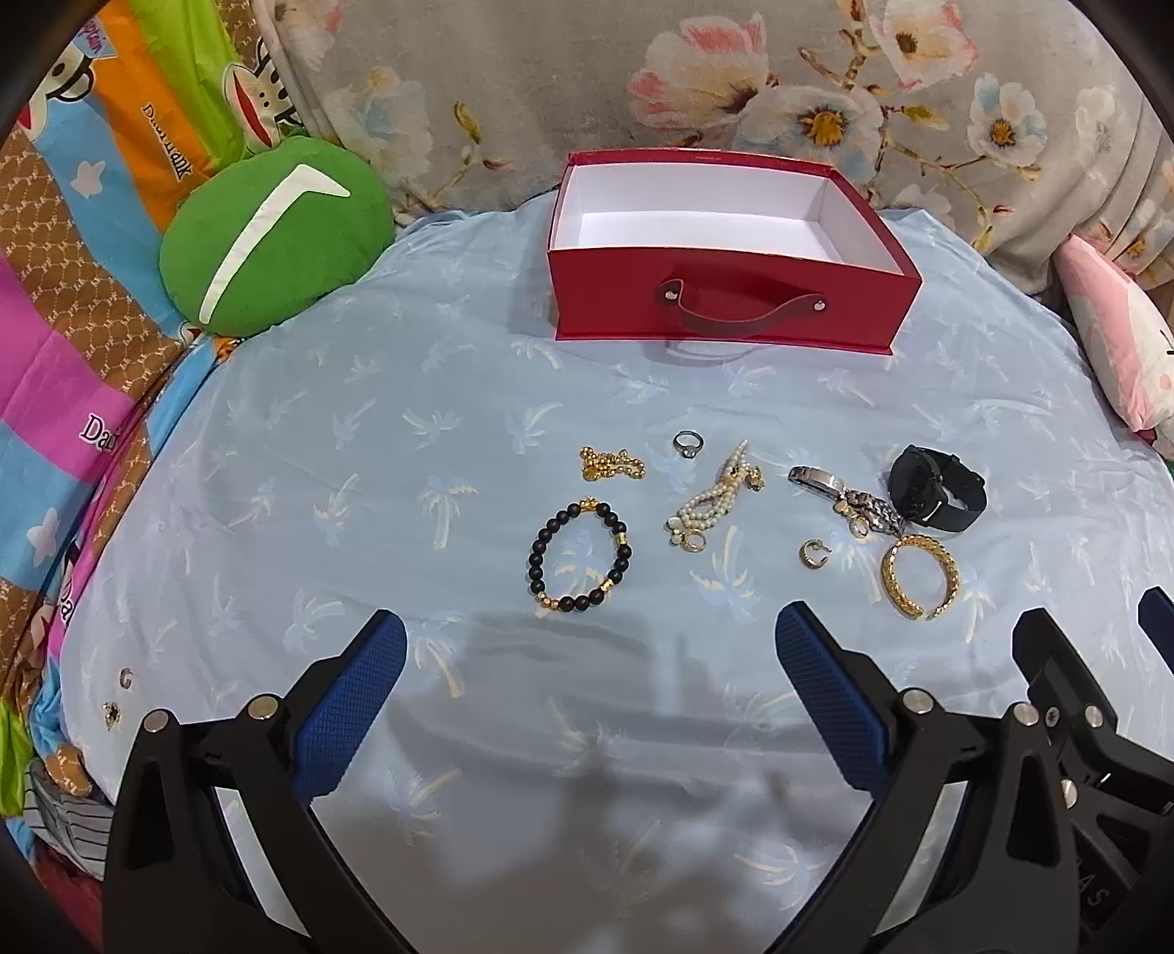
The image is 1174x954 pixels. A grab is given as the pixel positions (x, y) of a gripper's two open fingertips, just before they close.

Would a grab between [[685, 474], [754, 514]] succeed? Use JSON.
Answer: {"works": true}

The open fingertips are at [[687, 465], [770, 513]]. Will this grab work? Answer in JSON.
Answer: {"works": true}

